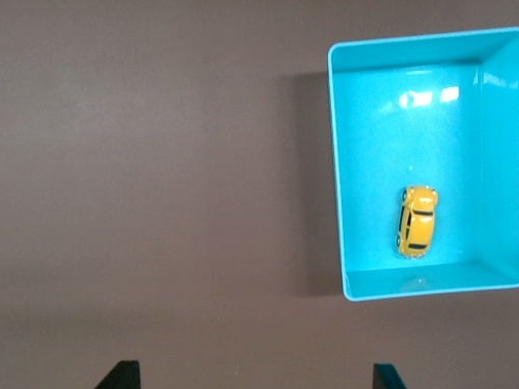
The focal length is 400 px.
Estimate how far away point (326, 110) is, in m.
0.577
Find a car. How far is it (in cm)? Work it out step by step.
Pixel: (416, 221)
Endpoints: (413, 258), (422, 185)
Span in the image = √((422 - 413)² + (258 - 185)²) = 74 px
Real span ≈ 10.8 cm
Distance = focal length · real span / span in the image = 400 · 10.8 / 74 = 58.4 cm
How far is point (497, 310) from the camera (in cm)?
62.7
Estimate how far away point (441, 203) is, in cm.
60.1
